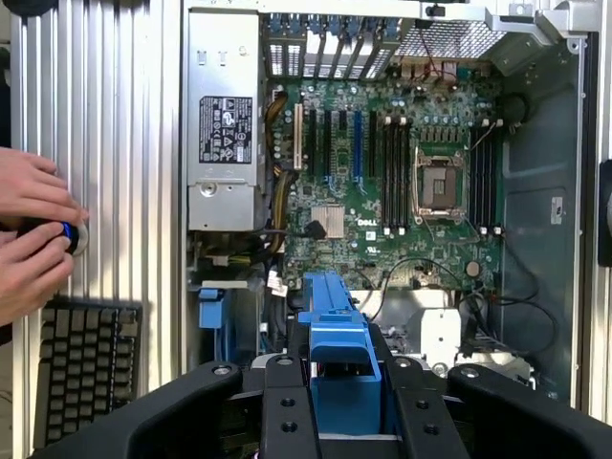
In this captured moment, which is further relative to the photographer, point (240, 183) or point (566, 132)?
point (566, 132)

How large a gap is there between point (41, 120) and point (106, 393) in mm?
382

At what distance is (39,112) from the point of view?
51.3cm

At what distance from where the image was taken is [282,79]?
0.506 metres

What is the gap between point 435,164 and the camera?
1.714 ft

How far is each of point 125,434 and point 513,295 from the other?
0.533 meters

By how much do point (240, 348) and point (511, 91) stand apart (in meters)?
0.491

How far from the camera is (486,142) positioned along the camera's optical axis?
525mm

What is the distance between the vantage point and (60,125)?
0.514 m

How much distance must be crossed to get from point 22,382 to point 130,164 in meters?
0.341

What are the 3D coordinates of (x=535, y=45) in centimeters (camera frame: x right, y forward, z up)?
(24.6, 39.8, 20.1)

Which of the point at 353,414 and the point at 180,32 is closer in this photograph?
the point at 353,414

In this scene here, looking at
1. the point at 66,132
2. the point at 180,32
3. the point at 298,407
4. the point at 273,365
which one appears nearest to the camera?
the point at 298,407

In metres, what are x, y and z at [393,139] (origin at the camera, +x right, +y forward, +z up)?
(0.120, 0.516, 0.130)

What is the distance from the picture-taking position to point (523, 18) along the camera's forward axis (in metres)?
0.387

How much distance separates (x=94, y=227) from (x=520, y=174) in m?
0.582

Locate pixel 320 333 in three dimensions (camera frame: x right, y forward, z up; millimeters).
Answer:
(5, 116, -31)

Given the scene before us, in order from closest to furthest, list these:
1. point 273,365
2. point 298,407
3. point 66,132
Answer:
point 298,407 → point 273,365 → point 66,132

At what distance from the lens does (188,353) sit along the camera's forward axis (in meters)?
0.371

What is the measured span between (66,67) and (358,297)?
516 mm

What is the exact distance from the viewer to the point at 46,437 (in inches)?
19.49

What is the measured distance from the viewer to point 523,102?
18.85 inches

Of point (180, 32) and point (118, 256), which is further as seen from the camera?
point (118, 256)
